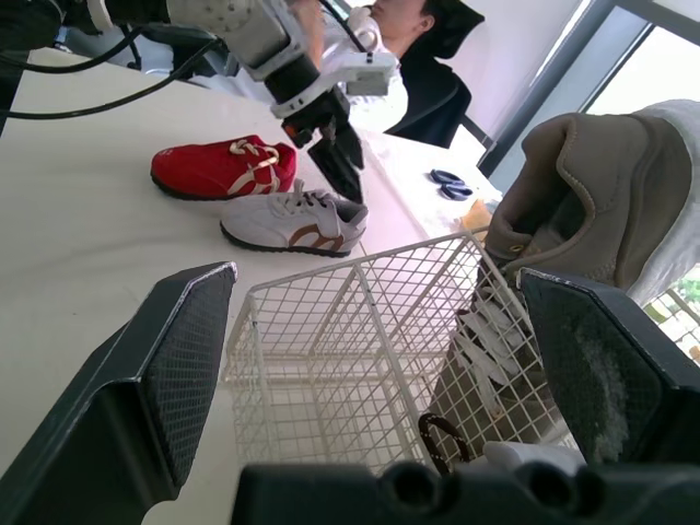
is the red shoe at (226,170) more than 1 inch across
Format: JSON

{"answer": true}

Identify the direction, left or right, in which the red shoe at (226,170) must move to be horizontally centred in the picture. Format: JSON

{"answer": "right"}

